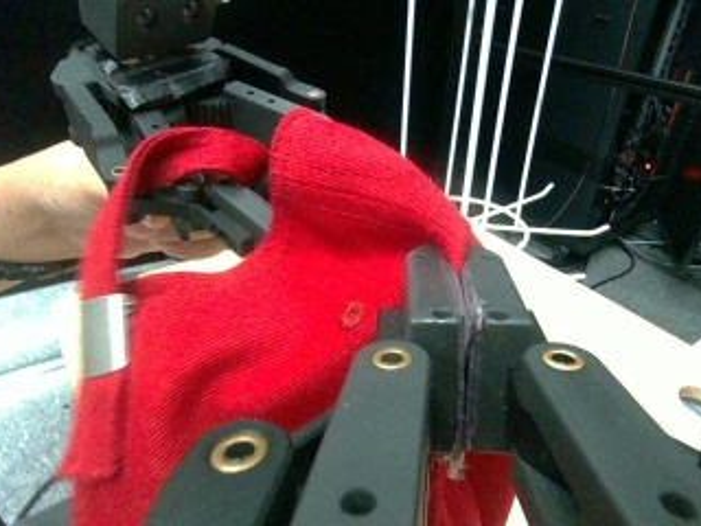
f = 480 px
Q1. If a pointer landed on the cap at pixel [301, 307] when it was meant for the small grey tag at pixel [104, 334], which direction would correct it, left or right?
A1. left

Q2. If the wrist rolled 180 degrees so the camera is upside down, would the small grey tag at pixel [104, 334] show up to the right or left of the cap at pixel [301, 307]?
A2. right

